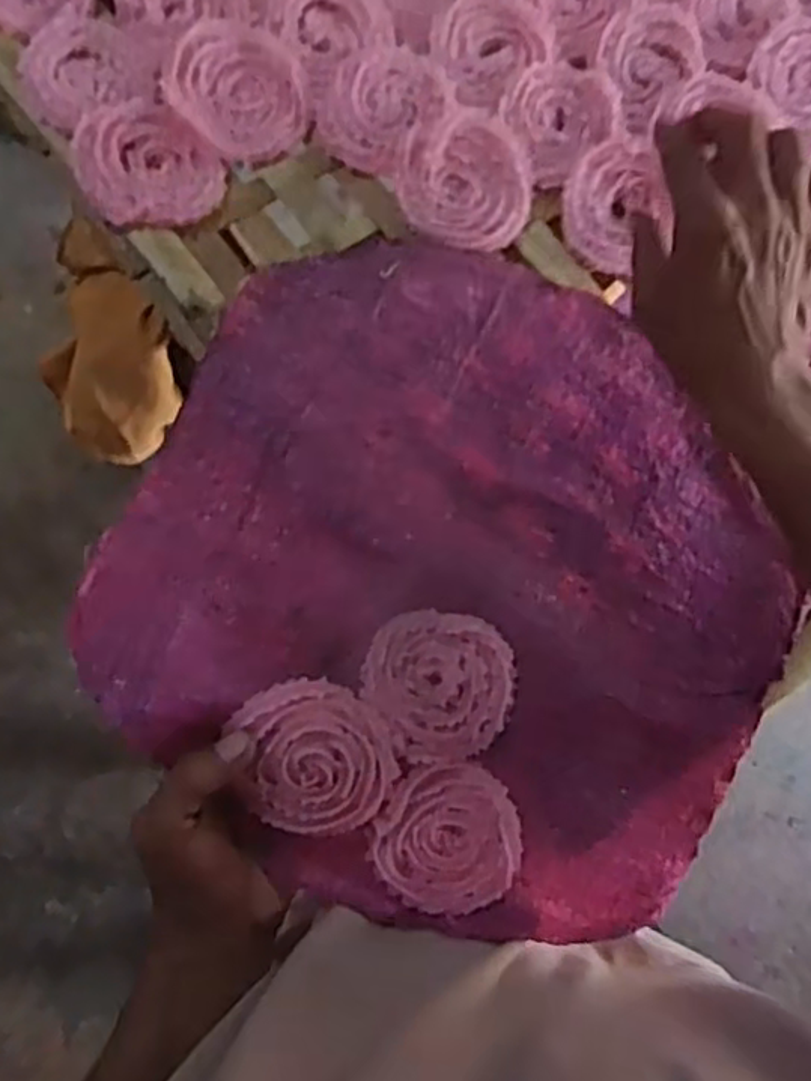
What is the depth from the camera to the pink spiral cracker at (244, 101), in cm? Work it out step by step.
Edges: (162, 88), (306, 88)
True size across the line of sight ≈ 8.2 cm
Apparent size = 306 - 162 = 144 px
Focal length ≈ 930 px
Depth = focal length × true size / apparent size = 930 × 8.2 / 144 = 53.0 cm
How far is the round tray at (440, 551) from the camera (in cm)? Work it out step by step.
Edges: (155, 457), (748, 751)
True size across the line of sight ≈ 33.4 cm
Apparent size = √((748 - 155)² + (751 - 457)²) = 662 px
Depth = focal length × true size / apparent size = 930 × 33.4 / 662 = 46.9 cm
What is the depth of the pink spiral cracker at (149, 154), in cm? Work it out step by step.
Edges: (71, 164), (225, 164)
True size across the line of sight ≈ 8.5 cm
Apparent size = 225 - 71 = 154 px
Depth = focal length × true size / apparent size = 930 × 8.5 / 154 = 51.3 cm
